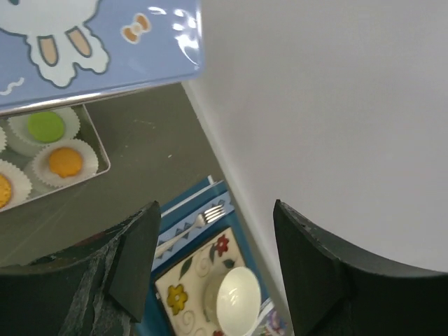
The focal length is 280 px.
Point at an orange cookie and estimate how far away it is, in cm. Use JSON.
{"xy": [66, 160], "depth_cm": 37.8}
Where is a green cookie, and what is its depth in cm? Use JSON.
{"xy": [45, 125], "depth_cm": 37.3}
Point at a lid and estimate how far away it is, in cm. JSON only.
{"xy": [87, 49], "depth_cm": 15.8}
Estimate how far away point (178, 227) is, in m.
0.510
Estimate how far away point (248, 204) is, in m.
0.667
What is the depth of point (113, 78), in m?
0.169
